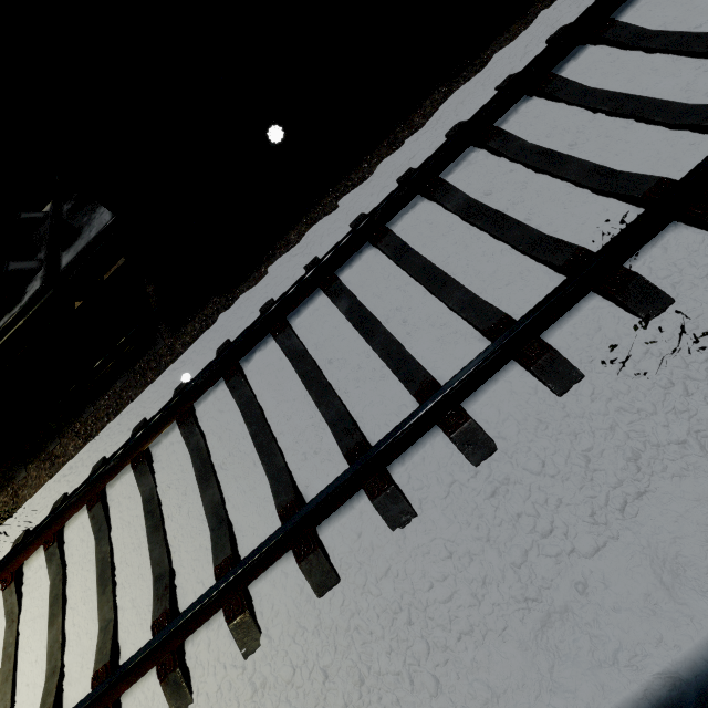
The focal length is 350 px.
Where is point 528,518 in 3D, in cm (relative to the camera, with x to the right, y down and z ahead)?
(113, 107, 230)

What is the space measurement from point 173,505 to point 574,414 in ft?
12.6

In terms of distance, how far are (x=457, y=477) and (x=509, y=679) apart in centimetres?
114

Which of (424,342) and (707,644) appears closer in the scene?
(707,644)

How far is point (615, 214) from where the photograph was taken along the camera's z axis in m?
2.85

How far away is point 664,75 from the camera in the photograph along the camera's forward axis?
3197mm

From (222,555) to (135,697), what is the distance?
1.34 meters

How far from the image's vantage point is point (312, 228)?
4.89m

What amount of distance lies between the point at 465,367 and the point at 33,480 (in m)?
6.67

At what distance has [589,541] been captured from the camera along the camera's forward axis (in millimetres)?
2152

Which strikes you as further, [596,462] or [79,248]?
[79,248]

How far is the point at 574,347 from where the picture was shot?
2.55m

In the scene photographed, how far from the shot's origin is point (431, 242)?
3611mm

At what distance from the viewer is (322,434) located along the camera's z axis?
128 inches

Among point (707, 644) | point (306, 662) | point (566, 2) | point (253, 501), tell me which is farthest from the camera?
point (566, 2)

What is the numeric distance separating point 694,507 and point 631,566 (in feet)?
1.61

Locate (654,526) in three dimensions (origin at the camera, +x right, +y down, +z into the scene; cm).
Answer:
(175, 101, 207)

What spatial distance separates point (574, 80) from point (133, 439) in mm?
6145

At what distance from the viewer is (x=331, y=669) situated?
2461 mm

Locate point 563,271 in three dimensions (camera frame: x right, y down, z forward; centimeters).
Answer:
(164, -64, 277)

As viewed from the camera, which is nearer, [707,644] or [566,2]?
[707,644]

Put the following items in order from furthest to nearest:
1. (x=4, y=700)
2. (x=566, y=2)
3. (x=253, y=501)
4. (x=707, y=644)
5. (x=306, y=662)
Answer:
1. (x=566, y=2)
2. (x=4, y=700)
3. (x=253, y=501)
4. (x=306, y=662)
5. (x=707, y=644)

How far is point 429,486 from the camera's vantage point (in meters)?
2.61
